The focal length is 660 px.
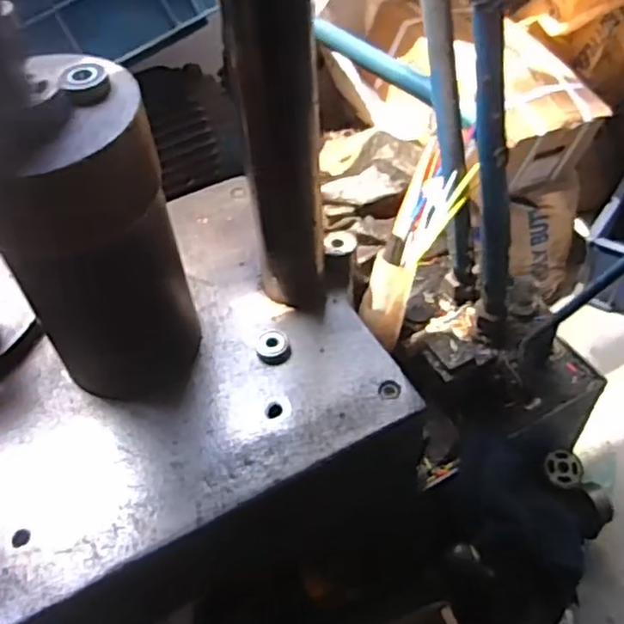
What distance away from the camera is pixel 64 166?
1.332 ft

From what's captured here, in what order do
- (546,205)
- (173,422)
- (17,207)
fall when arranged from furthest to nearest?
(546,205), (173,422), (17,207)

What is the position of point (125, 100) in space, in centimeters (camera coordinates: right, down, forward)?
(-12.8, -14.5, 45.3)

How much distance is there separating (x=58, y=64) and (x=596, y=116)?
84.6cm

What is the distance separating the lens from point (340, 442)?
559 millimetres

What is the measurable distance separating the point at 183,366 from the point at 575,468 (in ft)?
1.673

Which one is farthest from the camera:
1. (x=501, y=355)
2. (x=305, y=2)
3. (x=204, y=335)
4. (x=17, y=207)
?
(x=501, y=355)

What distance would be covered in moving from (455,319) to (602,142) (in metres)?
0.780

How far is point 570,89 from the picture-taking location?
1.027 meters

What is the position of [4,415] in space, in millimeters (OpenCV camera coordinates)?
(-273, 92, 586)

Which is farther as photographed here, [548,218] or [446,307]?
[548,218]

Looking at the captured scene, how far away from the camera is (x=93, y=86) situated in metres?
0.449

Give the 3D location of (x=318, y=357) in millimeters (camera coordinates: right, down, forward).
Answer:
(6, 43, 611)

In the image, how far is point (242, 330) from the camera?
0.640m

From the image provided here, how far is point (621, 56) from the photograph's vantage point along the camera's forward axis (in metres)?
1.083

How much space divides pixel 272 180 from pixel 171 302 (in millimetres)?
135

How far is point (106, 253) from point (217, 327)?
189 mm

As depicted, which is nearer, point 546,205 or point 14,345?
point 14,345

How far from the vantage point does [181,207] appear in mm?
758

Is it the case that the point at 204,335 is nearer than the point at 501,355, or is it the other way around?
the point at 204,335

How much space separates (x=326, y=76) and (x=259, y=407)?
2.453 ft

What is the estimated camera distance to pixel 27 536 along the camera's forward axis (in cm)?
51.5

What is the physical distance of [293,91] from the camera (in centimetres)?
50.2
